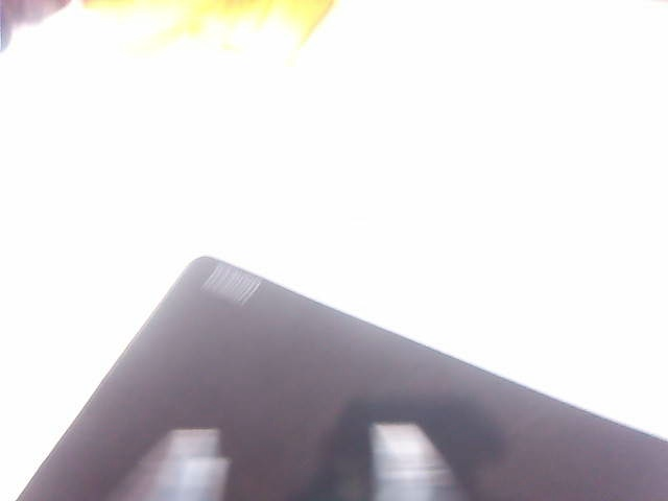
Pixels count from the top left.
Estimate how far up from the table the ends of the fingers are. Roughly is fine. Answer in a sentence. The tool tip's height over the table is 0.19 meters.
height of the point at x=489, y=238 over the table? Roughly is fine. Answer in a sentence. Measured up from the table, the point at x=489, y=238 is at 0.00 meters.
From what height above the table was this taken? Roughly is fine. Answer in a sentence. The camera is 0.29 meters above the table.
